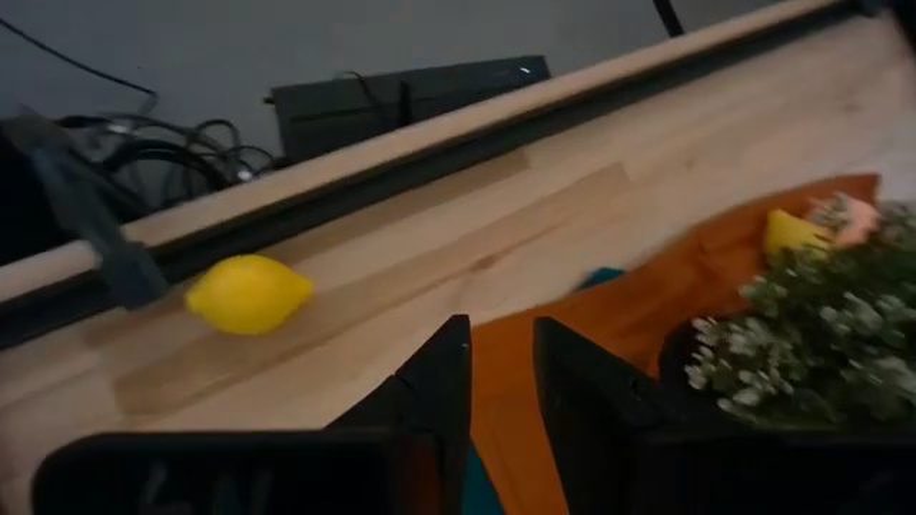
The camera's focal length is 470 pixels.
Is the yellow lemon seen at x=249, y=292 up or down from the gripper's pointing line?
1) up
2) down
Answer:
2) down
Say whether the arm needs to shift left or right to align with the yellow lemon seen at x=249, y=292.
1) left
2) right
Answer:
1) left
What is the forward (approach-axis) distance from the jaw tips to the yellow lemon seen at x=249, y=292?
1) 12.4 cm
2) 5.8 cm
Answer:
1) 12.4 cm
